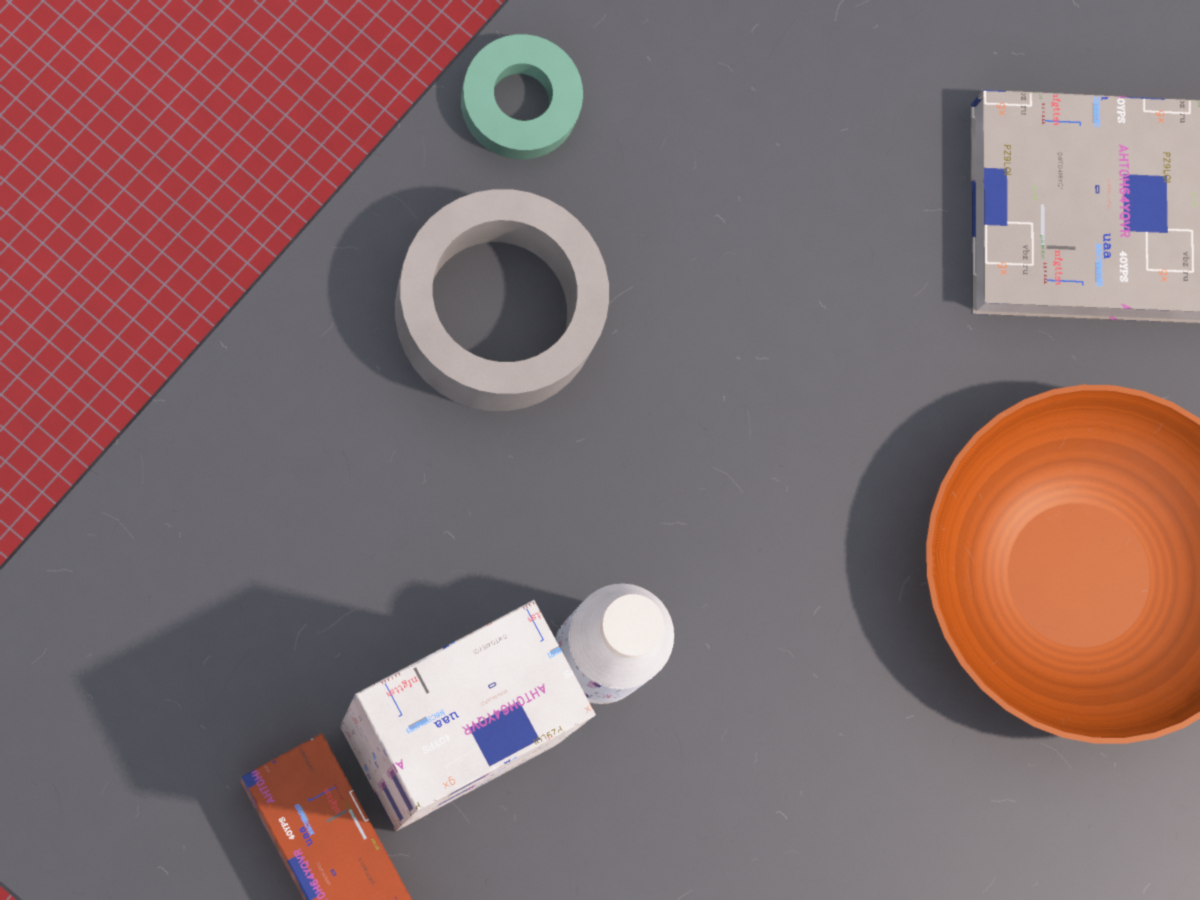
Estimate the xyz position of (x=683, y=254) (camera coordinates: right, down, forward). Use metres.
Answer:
(0.045, -0.106, 1.714)

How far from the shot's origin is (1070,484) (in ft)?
5.617

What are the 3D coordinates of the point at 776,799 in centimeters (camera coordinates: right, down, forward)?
(9.3, 18.4, 166.8)

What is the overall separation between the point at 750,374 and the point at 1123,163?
23.5 cm

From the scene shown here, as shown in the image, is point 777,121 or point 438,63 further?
point 438,63

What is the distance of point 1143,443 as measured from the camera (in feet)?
5.582

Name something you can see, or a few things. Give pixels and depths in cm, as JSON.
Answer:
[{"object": "bottle", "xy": [616, 641], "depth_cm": 153.8}]

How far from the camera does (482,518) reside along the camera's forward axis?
1.675 metres

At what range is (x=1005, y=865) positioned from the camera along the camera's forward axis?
5.500 ft

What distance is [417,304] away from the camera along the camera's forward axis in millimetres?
1641

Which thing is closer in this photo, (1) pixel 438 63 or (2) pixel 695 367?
(2) pixel 695 367

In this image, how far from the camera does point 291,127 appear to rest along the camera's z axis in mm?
2587

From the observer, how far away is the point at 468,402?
1.674 metres

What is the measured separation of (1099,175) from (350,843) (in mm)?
542

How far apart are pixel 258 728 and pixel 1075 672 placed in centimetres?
43.5

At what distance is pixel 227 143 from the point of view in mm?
2578

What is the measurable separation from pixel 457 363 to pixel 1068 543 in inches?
13.66

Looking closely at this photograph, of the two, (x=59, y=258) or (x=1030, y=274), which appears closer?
(x=1030, y=274)
